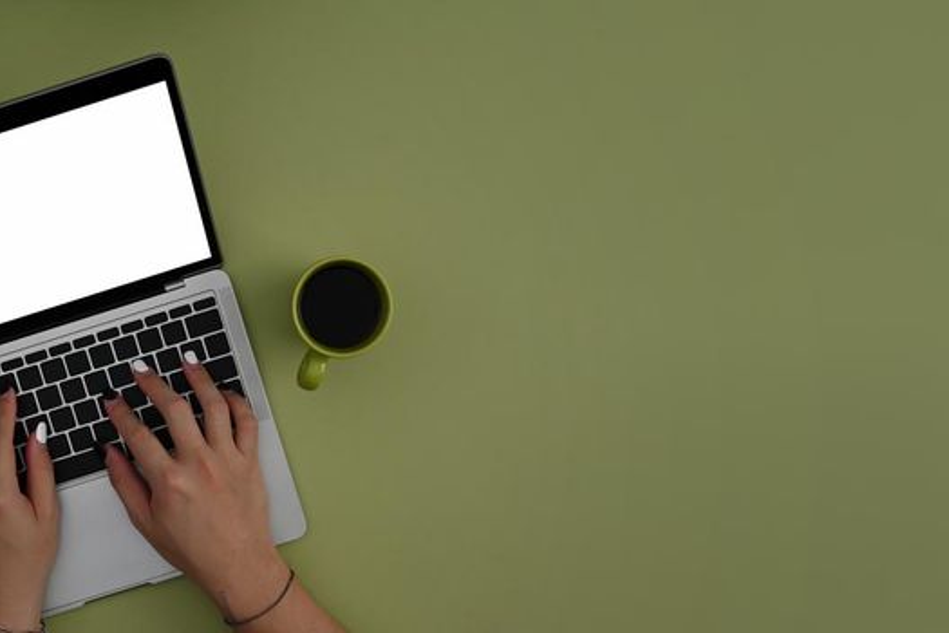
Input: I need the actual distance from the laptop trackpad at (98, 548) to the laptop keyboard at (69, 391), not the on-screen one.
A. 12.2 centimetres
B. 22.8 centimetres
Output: A.
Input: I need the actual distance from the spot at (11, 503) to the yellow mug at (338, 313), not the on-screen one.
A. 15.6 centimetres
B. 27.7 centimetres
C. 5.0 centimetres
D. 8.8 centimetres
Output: B.
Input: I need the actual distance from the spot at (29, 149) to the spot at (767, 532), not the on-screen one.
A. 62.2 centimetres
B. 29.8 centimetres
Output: A.
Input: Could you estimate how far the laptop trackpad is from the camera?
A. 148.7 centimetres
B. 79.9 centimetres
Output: B.
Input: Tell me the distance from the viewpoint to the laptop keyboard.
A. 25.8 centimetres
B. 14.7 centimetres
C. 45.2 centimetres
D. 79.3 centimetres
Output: D.
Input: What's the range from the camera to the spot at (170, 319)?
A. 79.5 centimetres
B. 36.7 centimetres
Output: A.
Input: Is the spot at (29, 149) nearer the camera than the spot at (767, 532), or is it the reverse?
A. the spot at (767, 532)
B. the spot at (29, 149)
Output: B.
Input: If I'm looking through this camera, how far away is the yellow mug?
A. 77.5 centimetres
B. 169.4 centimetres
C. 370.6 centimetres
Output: A.
